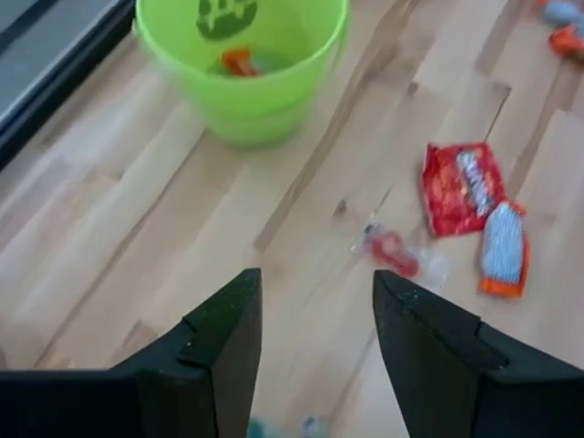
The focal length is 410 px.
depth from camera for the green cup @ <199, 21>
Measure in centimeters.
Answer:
35.4 centimeters
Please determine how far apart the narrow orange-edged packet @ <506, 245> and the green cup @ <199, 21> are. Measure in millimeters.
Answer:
318 millimeters
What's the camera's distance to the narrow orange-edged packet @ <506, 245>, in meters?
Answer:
0.321 meters
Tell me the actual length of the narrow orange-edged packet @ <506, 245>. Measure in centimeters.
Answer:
7.5 centimeters
